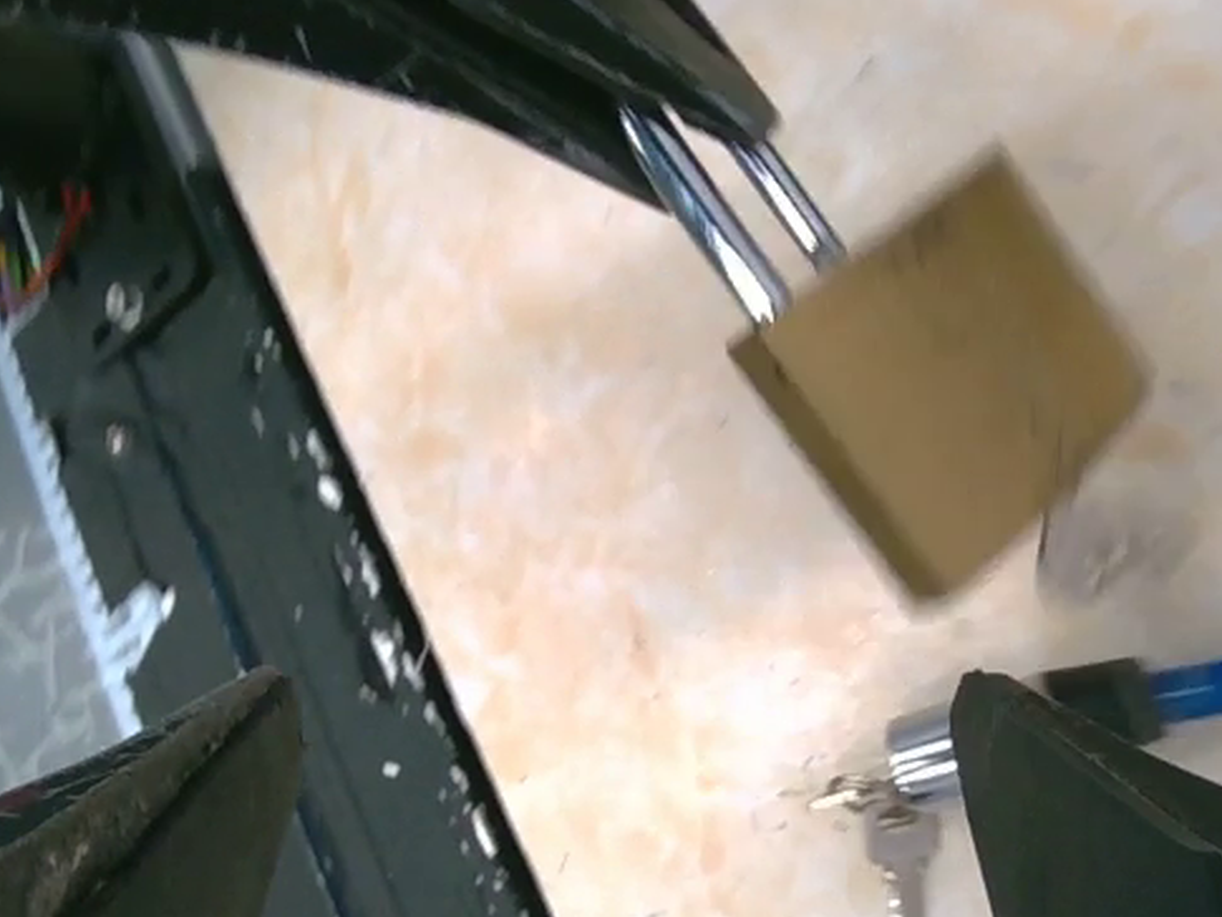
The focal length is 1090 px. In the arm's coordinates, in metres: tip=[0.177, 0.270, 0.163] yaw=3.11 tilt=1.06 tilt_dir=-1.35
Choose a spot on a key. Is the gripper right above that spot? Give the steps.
Key: pixel (898, 825)
Going straight down, the gripper lands at: (881, 691)
Offset right in the image: about 0.003 m
Offset up in the image: about -0.034 m
Image right, in the arm's axes = (cos(yaw), sin(yaw)) = (cos(3.11), sin(3.11)) = (-1.000, 0.032)
Image up, in the arm's axes = (-sin(yaw), cos(yaw)) = (-0.032, -1.000)
Move = offset right * image right + offset up * image up = 0.003 * (-1.000, 0.032) + (-0.034) * (-0.032, -1.000) = (-0.002, 0.034) m
Goal = tip + move = (0.177, 0.270) + (-0.002, 0.034) = (0.175, 0.304) m
Length of the move = sqrt((-0.002)^2 + 0.034^2) = 0.034 m
Lined up (within 0.02 m)? 0.034 >= 0.02, so no
